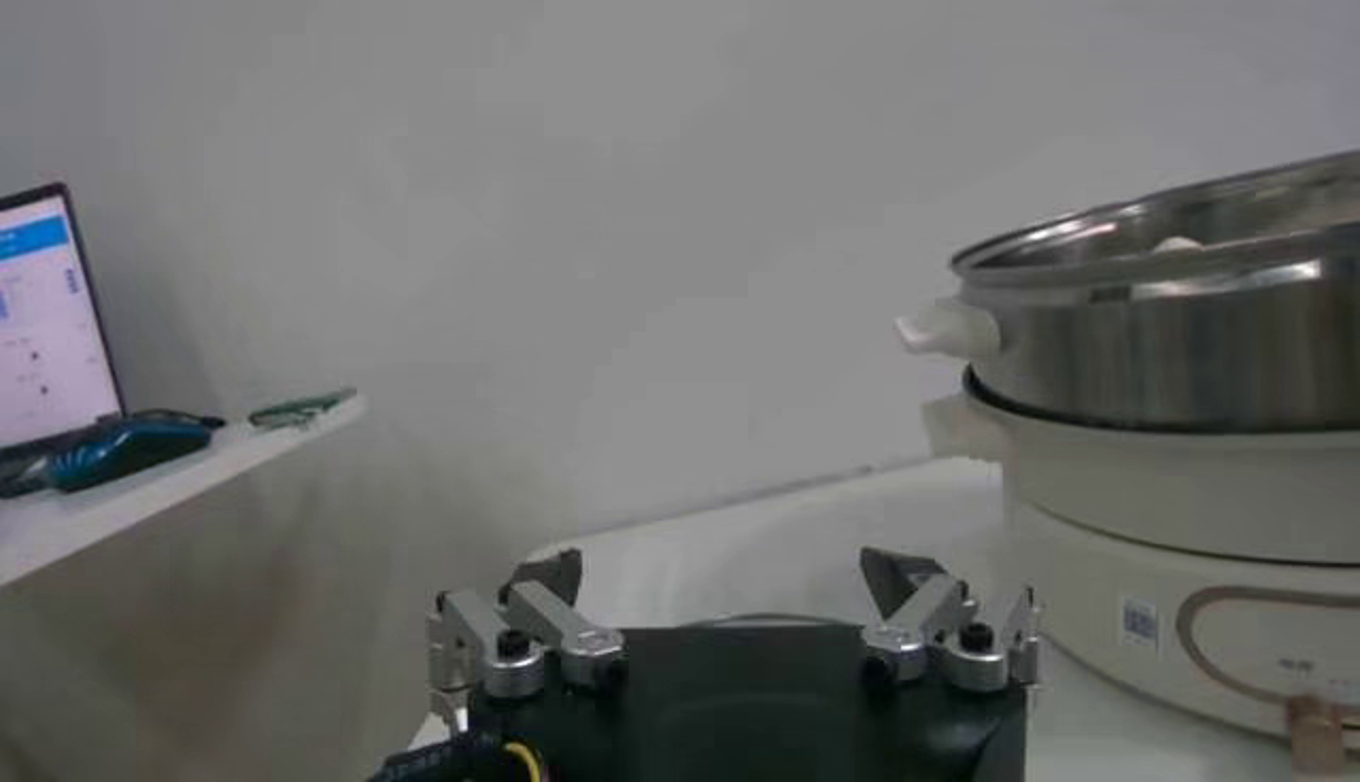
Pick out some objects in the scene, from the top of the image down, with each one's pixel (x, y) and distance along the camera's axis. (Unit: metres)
stainless steel steamer pot: [1225, 304], 0.254 m
laptop: [58, 377], 0.650 m
white electric cooker: [1165, 387], 0.278 m

